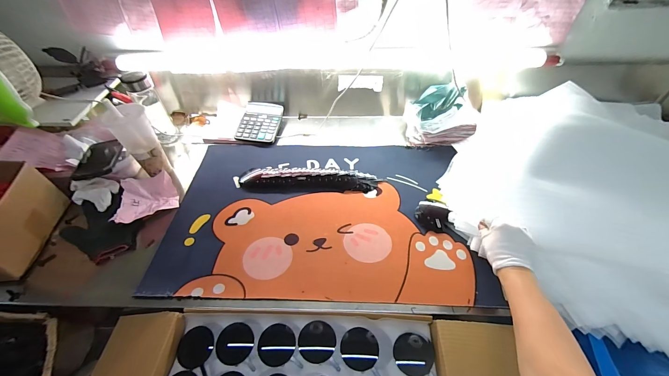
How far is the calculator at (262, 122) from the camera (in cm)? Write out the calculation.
Edges: (234, 138), (283, 106)
Physical size ≈ 17.8 cm
Size in the image = √((283 − 234)² + (138 − 106)²) = 59 px
Focal length ≈ 280 px
Depth = focal length × physical size / size in the image = 280 × 17.8 / 59 = 84.5 cm
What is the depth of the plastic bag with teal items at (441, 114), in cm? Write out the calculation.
Edges: (403, 115), (479, 115)
Physical size ≈ 21.2 cm
Size in the image = 479 − 403 = 76 px
Depth = focal length × physical size / size in the image = 280 × 21.2 / 76 = 78.1 cm
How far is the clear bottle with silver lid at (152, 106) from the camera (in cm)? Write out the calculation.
Edges: (128, 71), (173, 144)
Physical size ≈ 23.9 cm
Size in the image = √((173 − 128)² + (144 − 71)²) = 86 px
Depth = focal length × physical size / size in the image = 280 × 23.9 / 86 = 77.8 cm
